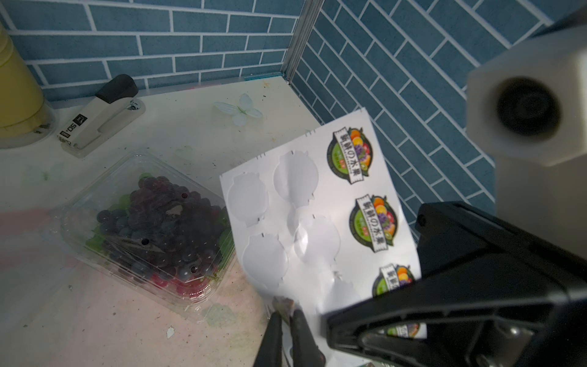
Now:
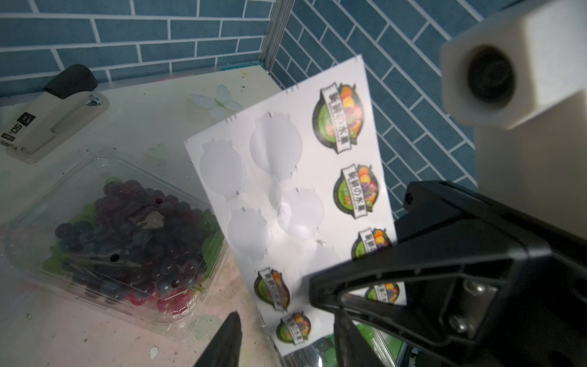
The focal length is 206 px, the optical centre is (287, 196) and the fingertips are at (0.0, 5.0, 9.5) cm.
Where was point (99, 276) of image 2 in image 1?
[132, 256]
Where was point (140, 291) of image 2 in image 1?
[164, 273]
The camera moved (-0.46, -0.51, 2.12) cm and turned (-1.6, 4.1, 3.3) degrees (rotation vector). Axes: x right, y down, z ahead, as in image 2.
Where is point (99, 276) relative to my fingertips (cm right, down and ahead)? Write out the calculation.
Match in image 1: (132, 256)
Lens distortion: small
Corrected for the turn = (132, 256) rotated by (1.6, -4.1, -3.3) degrees = (113, 263)
Parallax in x = 113 - 99 = 14 px
Pixels from centre = 113 - 287 = -174 px
Depth = (focal length * move right - pixels from centre * move ahead) / parallax = (206 * (-0.46) - (-174) * 2.12) / 14 = (-94.76 - (-368.88)) / 14 = 274.12 / 14 = 19.6 cm
Right of the camera ≈ -17.9 cm
Down from the camera ≈ 7.1 cm
From the fingertips = (right, down, depth) - fingertips = (-17.9, 7.1, 19.6) - (0.0, 5.0, 9.5) = (-17.9, 2.1, 10.1) cm
Between the fingers? no
